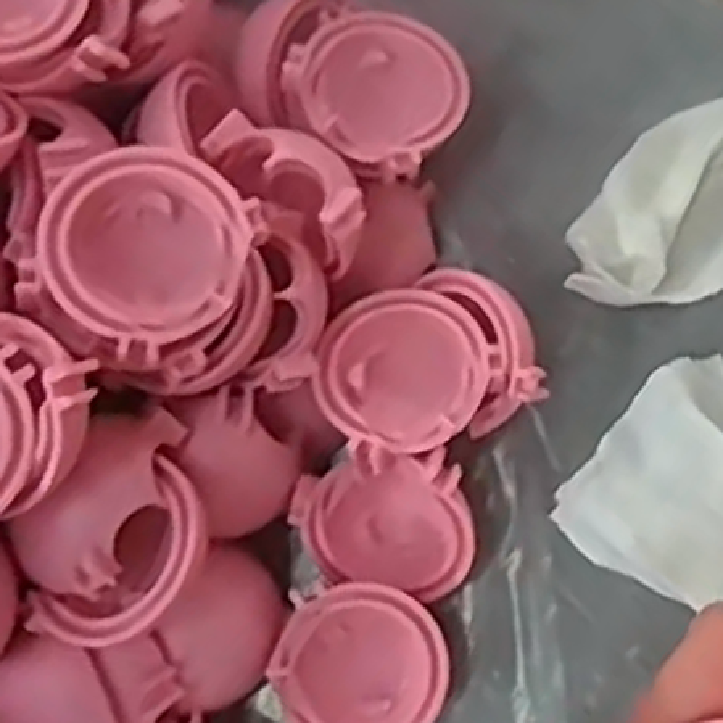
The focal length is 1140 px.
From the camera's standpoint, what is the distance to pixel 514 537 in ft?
0.69

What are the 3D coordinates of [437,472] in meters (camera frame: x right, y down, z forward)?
(0.013, 0.019, 0.194)

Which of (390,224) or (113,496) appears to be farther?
(390,224)

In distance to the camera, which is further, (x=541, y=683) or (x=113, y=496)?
(x=541, y=683)

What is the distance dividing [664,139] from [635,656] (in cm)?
9.7

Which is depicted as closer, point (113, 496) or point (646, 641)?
point (113, 496)

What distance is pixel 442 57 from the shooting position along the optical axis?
0.21 metres

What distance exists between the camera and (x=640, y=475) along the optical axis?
0.20m

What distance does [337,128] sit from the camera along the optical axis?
0.20 metres

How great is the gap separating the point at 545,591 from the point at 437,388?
42 millimetres

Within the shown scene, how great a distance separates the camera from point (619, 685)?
0.674 ft

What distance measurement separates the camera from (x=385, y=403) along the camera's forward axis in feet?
0.67

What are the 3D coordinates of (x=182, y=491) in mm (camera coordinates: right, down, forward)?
(-27, 20, 189)

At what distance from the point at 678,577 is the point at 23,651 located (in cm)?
10.8

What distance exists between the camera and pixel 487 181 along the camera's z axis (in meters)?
0.22

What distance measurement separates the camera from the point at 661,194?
21.0 centimetres

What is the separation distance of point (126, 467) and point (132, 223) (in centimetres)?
3.8

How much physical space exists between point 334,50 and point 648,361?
0.08 m

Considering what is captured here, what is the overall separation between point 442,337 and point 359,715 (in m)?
0.07

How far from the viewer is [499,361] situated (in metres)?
0.20

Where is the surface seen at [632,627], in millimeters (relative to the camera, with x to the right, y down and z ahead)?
(49, 48, 206)
